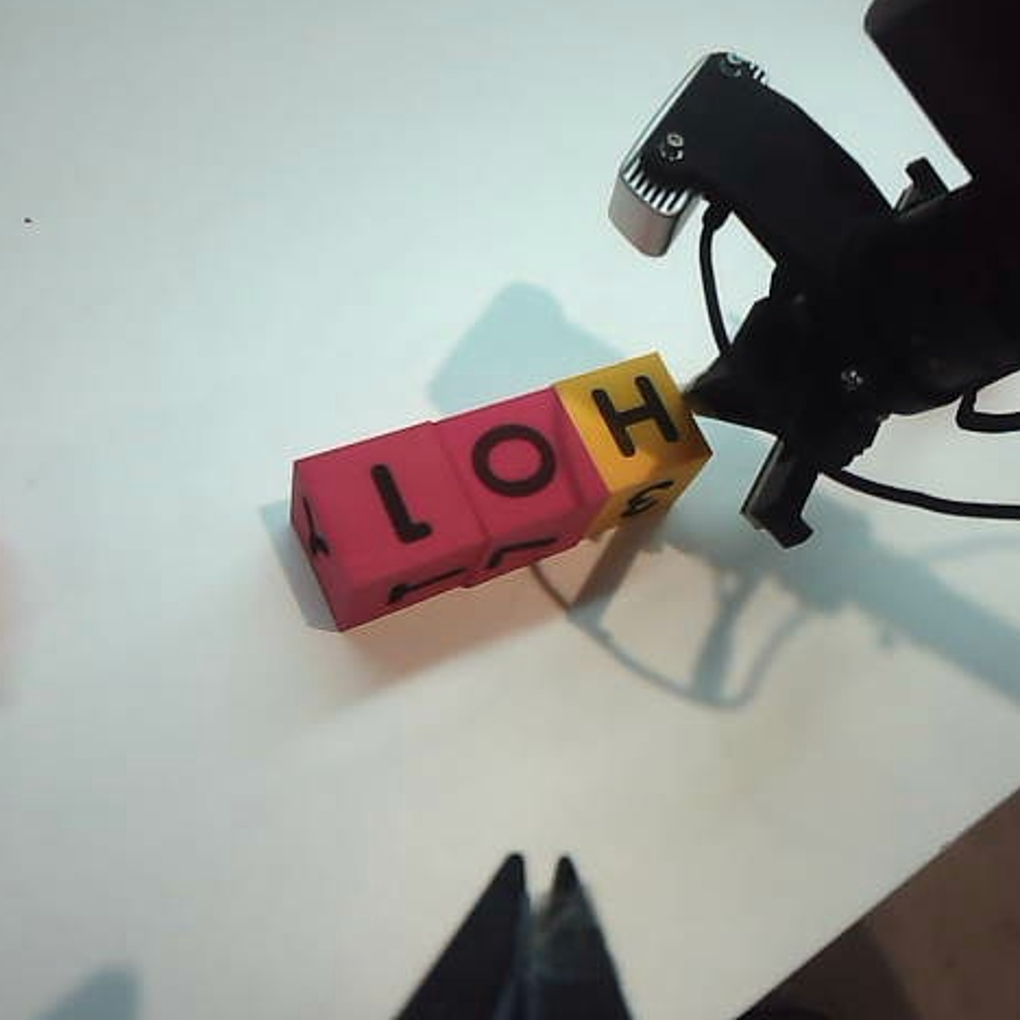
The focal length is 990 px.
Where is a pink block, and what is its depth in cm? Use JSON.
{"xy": [530, 476], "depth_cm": 34.1}
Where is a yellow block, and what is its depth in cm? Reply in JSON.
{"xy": [626, 408], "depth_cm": 36.4}
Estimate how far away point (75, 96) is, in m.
0.43
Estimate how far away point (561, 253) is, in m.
0.47
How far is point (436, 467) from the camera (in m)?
0.33
